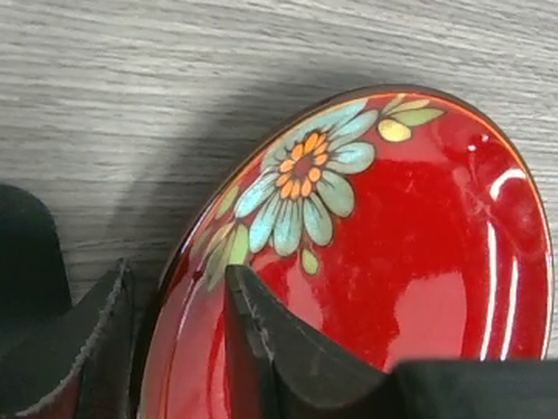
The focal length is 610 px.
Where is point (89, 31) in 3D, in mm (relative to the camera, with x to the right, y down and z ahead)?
(-43, -41, 134)

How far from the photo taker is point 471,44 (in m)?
0.21

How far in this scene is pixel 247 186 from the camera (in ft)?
0.48

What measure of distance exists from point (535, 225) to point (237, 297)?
0.13 metres

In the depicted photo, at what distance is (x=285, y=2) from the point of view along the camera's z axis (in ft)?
0.54

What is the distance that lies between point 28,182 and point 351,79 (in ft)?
0.32

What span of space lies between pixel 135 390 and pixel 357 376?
0.07 m

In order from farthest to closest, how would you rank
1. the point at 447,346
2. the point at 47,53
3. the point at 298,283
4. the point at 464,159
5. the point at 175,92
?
the point at 447,346
the point at 464,159
the point at 298,283
the point at 175,92
the point at 47,53

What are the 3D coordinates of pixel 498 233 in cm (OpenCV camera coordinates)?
(7.1, 0.8, 21.0)

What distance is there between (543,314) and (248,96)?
13.4 centimetres

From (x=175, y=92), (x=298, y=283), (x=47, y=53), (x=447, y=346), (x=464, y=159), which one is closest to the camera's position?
(x=47, y=53)

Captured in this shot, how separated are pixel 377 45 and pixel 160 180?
0.263 feet

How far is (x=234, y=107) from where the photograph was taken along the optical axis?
16.0 centimetres

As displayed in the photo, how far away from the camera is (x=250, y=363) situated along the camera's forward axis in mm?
93

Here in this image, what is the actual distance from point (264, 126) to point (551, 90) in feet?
0.42

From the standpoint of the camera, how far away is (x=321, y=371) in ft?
0.28

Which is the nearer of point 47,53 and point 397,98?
point 47,53

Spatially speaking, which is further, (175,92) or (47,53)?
(175,92)

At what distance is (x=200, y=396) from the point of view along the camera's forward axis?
0.16 metres

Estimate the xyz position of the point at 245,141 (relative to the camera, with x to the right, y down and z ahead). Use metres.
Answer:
(-0.009, -0.018, 0.163)

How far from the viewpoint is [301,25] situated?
16.9 centimetres

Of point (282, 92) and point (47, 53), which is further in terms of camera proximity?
point (282, 92)

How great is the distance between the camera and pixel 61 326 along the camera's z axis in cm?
9.9
